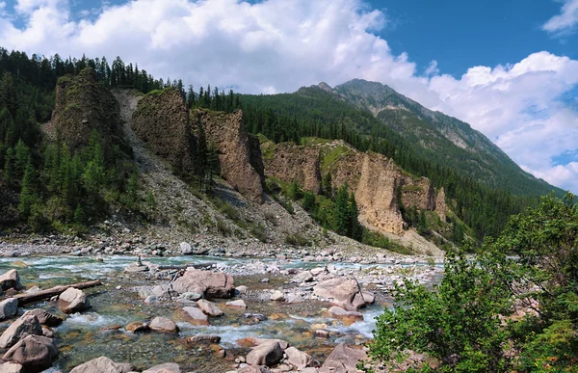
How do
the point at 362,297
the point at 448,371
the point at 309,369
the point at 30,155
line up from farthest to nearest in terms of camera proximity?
the point at 30,155 → the point at 362,297 → the point at 309,369 → the point at 448,371

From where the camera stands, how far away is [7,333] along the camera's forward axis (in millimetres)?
10023

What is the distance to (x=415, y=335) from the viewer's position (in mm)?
6652

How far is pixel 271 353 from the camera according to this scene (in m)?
10.9

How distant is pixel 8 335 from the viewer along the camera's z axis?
32.6 ft

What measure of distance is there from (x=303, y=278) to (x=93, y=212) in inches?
1016

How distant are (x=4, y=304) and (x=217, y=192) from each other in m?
41.6

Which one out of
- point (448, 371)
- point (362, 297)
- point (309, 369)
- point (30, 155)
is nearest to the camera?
point (448, 371)

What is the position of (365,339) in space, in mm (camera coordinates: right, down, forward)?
(3221, 6443, 13773)

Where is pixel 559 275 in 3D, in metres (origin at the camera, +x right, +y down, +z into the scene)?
(6.91, 2.27, 8.38)

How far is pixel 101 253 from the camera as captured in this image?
3075 centimetres

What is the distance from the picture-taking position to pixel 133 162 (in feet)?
173

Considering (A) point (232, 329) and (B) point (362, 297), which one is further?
(B) point (362, 297)

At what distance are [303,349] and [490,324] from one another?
300 inches

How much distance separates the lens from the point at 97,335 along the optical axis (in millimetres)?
12008

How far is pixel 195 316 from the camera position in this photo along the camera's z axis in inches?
573

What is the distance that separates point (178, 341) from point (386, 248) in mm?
59883

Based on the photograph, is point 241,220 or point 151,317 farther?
point 241,220

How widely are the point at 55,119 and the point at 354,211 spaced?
57.6 m

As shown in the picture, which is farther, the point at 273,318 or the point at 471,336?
the point at 273,318

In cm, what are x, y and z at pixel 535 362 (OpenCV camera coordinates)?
(477, 341, 634)

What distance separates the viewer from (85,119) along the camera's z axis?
52656 millimetres

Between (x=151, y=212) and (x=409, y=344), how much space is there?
133 feet
